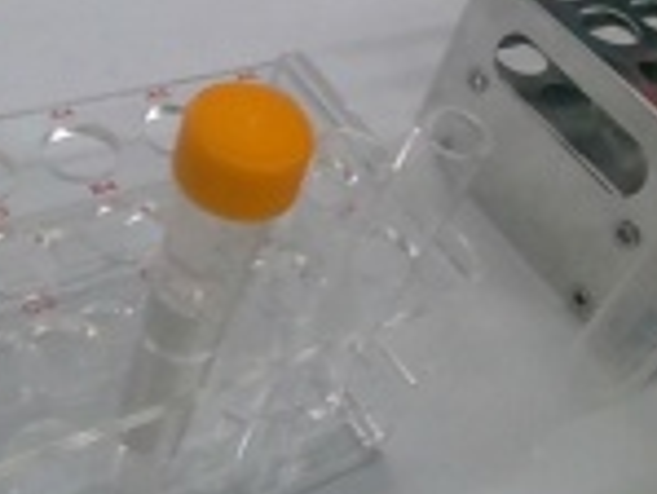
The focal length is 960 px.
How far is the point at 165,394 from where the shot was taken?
17.3 centimetres

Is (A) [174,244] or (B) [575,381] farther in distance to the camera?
(B) [575,381]

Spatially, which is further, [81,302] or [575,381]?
[575,381]

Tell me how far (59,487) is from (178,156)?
7.9 cm

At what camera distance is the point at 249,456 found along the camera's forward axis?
227 millimetres

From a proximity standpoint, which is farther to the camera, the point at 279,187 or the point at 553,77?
the point at 553,77

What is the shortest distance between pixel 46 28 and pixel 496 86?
0.161m

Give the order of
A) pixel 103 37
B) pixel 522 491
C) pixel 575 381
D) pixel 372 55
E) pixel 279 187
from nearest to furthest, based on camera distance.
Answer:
pixel 279 187, pixel 522 491, pixel 575 381, pixel 103 37, pixel 372 55

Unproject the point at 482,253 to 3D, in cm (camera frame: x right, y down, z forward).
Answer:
(4.9, 0.1, 32.0)

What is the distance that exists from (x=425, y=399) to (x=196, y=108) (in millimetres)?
153

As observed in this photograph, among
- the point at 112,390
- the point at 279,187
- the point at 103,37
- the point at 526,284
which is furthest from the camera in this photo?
the point at 103,37

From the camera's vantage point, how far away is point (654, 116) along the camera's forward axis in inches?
10.56

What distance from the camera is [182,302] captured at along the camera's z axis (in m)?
0.165

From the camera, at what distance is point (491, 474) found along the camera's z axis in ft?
0.871

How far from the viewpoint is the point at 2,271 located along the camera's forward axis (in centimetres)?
17.7

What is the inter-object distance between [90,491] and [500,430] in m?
0.125

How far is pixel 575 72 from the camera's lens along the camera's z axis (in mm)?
285

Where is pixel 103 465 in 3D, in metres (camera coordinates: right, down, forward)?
(-0.045, 0.043, 0.190)

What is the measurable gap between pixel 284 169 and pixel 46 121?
0.280ft

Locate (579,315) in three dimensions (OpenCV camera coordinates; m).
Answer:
(0.077, 0.020, 0.311)

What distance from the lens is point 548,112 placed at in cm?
30.2

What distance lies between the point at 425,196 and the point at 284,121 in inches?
3.04

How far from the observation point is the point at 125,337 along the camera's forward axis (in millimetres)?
176
